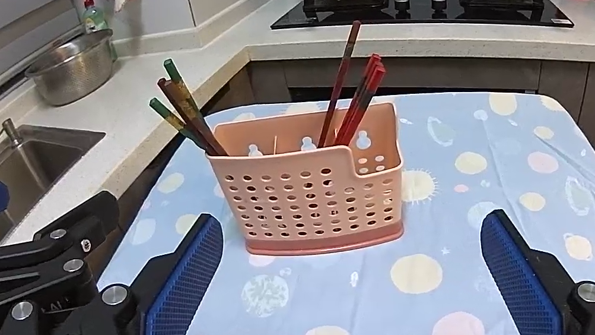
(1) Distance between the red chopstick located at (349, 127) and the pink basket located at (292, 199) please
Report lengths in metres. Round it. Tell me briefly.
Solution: About 0.10 m apart.
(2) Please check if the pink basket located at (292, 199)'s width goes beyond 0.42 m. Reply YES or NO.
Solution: NO
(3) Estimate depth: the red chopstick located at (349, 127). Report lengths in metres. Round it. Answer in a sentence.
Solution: The depth is 0.32 m.
